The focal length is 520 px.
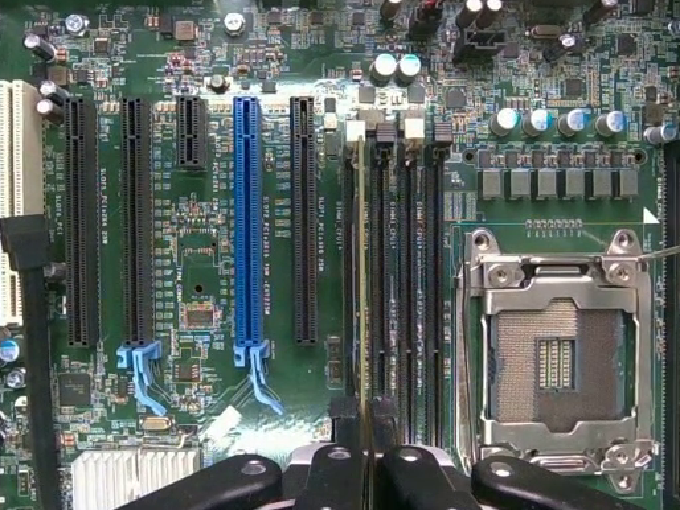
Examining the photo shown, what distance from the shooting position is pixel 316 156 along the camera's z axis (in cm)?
19.5

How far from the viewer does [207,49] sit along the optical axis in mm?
192

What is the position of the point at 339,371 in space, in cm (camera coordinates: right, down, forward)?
(0.0, 4.4, 19.9)

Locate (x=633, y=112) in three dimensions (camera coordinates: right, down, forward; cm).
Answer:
(11.4, -5.5, 20.1)

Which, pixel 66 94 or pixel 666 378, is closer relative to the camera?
pixel 66 94

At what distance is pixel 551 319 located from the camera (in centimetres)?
20.0

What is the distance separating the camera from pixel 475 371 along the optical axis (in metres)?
0.20

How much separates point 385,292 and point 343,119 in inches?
2.65

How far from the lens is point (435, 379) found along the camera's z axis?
19.9cm

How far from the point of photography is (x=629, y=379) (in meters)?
0.20

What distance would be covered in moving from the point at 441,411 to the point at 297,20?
0.519ft

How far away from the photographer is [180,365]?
0.20m

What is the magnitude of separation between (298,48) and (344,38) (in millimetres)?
18

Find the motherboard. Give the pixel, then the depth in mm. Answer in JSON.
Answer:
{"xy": [184, 222], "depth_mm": 194}

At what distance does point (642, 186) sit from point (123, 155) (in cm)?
19.8

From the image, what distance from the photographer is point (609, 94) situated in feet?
0.66
